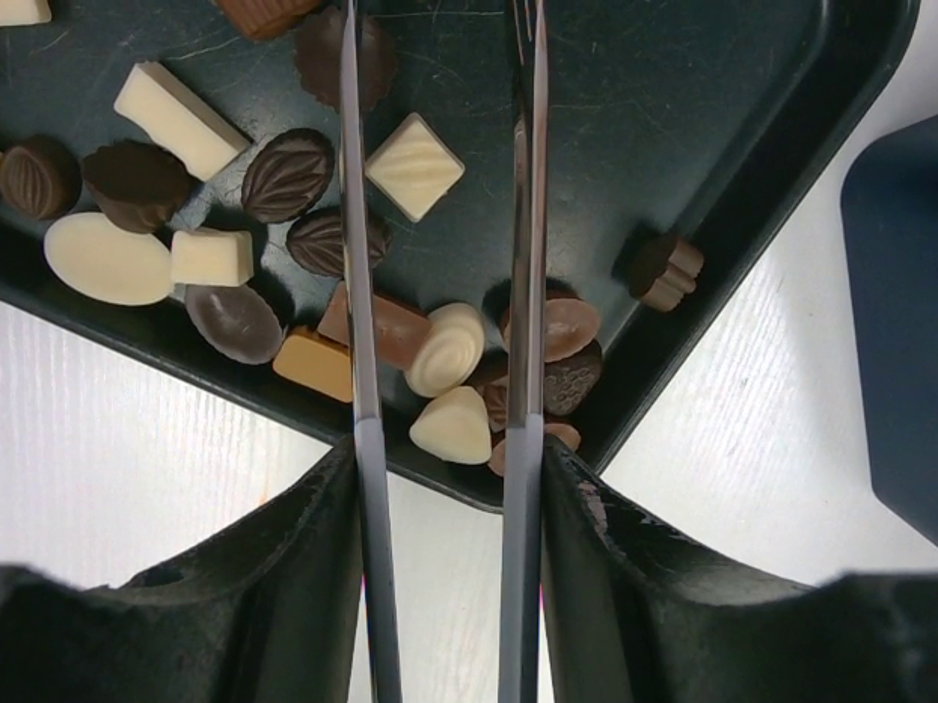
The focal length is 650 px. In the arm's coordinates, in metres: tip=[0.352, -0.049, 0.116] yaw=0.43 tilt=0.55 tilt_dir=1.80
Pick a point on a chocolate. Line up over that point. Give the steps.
Chocolate: at (291, 169)
Going straight down, the gripper lands at: (422, 331)
Error right in the picture ≈ -0.040 m
Error up in the picture ≈ 0.056 m
Picture right, in the arm's axes = (cos(yaw), sin(yaw)) = (cos(0.43), sin(0.43)) = (0.909, 0.417)
Picture up, in the arm's axes = (-sin(yaw), cos(yaw)) = (-0.417, 0.909)
Move = error right × picture right + error up × picture up = -0.040 × (0.909, 0.417) + 0.056 × (-0.417, 0.909) = (-0.060, 0.034) m
Goal = tip + move = (0.352, -0.049) + (-0.060, 0.034) = (0.292, -0.015) m
Distance to move = √((-0.060)² + 0.034²) = 0.069 m
Lined up before moving (within 0.02 m)? 0.069 ≥ 0.02, so no
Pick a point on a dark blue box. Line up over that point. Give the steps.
Dark blue box: at (926, 174)
Going straight down, the gripper lands at: (422, 331)
Error right in the picture ≈ 0.168 m
Error up in the picture ≈ 0.054 m
Picture right, in the arm's axes = (cos(yaw), sin(yaw)) = (cos(0.43), sin(0.43)) = (0.909, 0.417)
Picture up, in the arm's axes = (-sin(yaw), cos(yaw)) = (-0.417, 0.909)
Move = error right × picture right + error up × picture up = 0.168 × (0.909, 0.417) + 0.054 × (-0.417, 0.909) = (0.130, 0.119) m
Goal = tip + move = (0.352, -0.049) + (0.130, 0.119) = (0.482, 0.070) m
Distance to move = √(0.130² + 0.119²) = 0.176 m
Lined up before moving (within 0.02 m)? 0.176 ≥ 0.02, so no
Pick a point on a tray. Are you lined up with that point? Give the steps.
Tray: at (714, 91)
Going straight down, the gripper lands at: (422, 331)
Error right in the picture ≈ 0.106 m
Error up in the picture ≈ 0.081 m
Picture right, in the arm's axes = (cos(yaw), sin(yaw)) = (cos(0.43), sin(0.43)) = (0.909, 0.417)
Picture up, in the arm's axes = (-sin(yaw), cos(yaw)) = (-0.417, 0.909)
Move = error right × picture right + error up × picture up = 0.106 × (0.909, 0.417) + 0.081 × (-0.417, 0.909) = (0.063, 0.118) m
Goal = tip + move = (0.352, -0.049) + (0.063, 0.118) = (0.415, 0.069) m
Distance to move = √(0.063² + 0.118²) = 0.134 m
Lined up (within 0.02 m)? 0.134 ≥ 0.02, so no
